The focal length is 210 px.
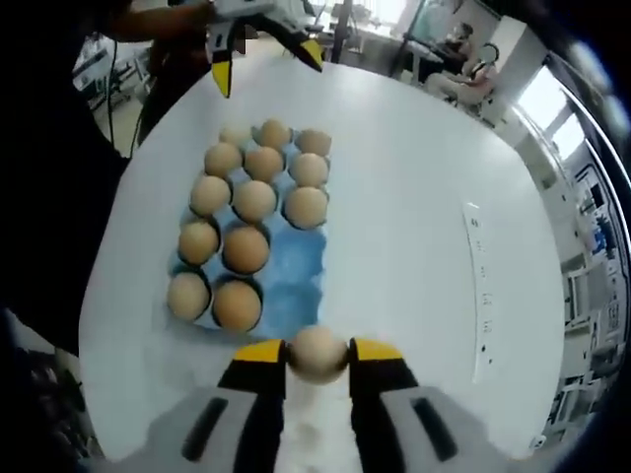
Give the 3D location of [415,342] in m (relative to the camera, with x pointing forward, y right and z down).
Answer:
(0.189, 0.106, 0.109)

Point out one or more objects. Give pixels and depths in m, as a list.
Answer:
- blue egg tray (296,271): 0.180 m
- white table (414,218): 0.250 m

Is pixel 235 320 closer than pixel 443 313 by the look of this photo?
Yes

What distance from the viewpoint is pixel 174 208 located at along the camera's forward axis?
0.204 metres

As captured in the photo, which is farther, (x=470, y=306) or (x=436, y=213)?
(x=436, y=213)

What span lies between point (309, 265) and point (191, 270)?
0.106 m

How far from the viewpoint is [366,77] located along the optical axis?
0.420 metres

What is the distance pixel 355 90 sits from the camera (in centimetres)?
37.0

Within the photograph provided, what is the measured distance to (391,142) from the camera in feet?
1.003

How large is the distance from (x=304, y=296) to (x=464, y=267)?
0.227m

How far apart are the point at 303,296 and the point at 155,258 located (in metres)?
0.171

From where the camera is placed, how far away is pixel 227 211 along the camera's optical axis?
0.175m

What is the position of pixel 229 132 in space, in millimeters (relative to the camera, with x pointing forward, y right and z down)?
(203, -104, -129)

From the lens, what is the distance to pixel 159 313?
0.158 m

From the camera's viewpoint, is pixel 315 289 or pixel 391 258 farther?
pixel 391 258

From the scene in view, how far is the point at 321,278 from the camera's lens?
172 millimetres

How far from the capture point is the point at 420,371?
17.6cm

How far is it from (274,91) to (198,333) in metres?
0.419
